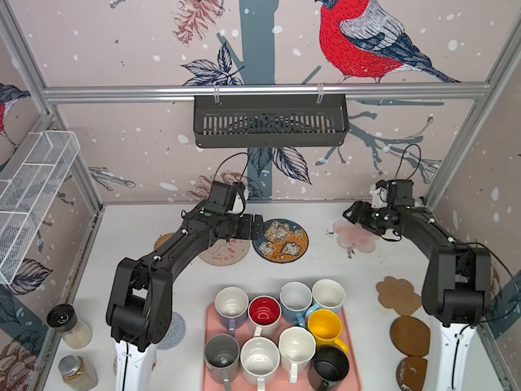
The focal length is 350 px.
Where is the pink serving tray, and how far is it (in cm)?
(312, 360), 78.0 cm
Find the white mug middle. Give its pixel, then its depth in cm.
(298, 344), 80.9 cm
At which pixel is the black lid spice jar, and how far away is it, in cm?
(62, 317), 83.5 cm
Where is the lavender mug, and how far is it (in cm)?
(231, 304), 94.7 cm
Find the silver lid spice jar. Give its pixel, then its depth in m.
(75, 373), 0.764 m
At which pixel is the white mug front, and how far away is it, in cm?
(260, 357), 87.0 cm
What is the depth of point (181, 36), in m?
0.869
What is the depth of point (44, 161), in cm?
90.8
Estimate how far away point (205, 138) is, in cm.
94.1
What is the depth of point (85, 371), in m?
0.795
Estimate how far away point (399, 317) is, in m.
0.949
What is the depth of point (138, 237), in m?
1.153
